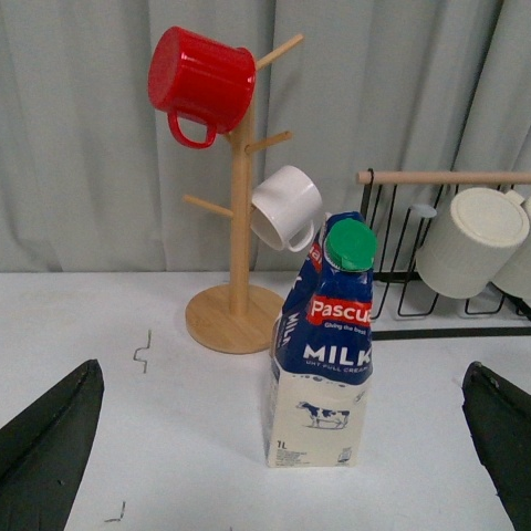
**Question:** If the photo is trimmed a little at a time from the top, which of the small white mug at x=474, y=237 or the cup at x=201, y=77 gets cut off first?
A: the cup
B: the small white mug
**Answer:** A

**Question:** If this photo were flipped horizontally, which side of the small white mug at x=474, y=237 would the cup at x=201, y=77 appear on, left or right?
A: right
B: left
**Answer:** A

**Question:** Which way, left or right in the camera view, would the small white mug at x=474, y=237 need to slide to close the horizontal gap with the cup at x=201, y=77?
A: left
B: right
**Answer:** A

**Question:** Scanning the photo bottom row first and moving up, which gets encountered earlier, the small white mug at x=474, y=237 or the cup at x=201, y=77?
A: the cup
B: the small white mug
**Answer:** B

